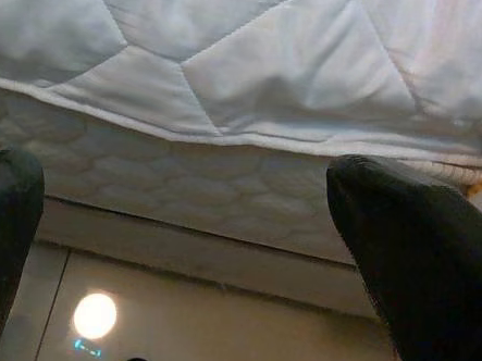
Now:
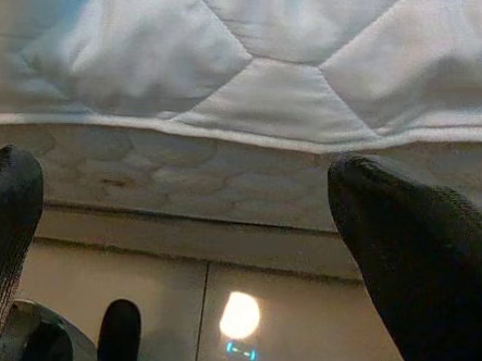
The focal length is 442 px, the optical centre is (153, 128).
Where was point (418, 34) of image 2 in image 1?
[259, 52]
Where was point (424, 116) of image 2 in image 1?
[256, 123]
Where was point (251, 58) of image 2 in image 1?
[126, 44]
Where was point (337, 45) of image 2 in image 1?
[198, 48]
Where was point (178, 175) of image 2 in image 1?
[47, 148]
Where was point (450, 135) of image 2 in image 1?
[274, 143]
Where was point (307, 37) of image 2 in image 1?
[174, 36]
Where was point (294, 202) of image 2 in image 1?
[150, 192]
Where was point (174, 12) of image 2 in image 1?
out of view
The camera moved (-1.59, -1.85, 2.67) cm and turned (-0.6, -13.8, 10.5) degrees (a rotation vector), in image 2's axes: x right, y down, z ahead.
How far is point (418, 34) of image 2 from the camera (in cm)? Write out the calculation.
Same point in image 1: (259, 52)
Lens distortion: small
Without the rotation = (259, 52) rotated by (0.6, 13.8, -10.5) degrees = (362, 10)
Parallax in x = 362 - 418 = -56 px
Pixels from centre = 362 - 153 = 209 px
Depth = (focal length * move right - pixels from centre * move ahead) / parallax = (442 * (-1.59) - 209 * 2.67) / (-56) = (-702.78 - 558.03) / (-56) = -1260.81 / (-56) = 22.5 cm
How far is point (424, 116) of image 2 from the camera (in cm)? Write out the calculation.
Same point in image 1: (256, 123)
Lens distortion: small
Without the rotation = (256, 123) rotated by (0.6, 13.8, -10.5) degrees = (373, 87)
Parallax in x = 373 - 424 = -51 px
Pixels from centre = 373 - 153 = 220 px
Depth = (focal length * move right - pixels from centre * move ahead) / parallax = (442 * (-1.59) - 220 * 2.67) / (-51) = (-702.78 - 587.4) / (-51) = -1290.18 / (-51) = 25.3 cm
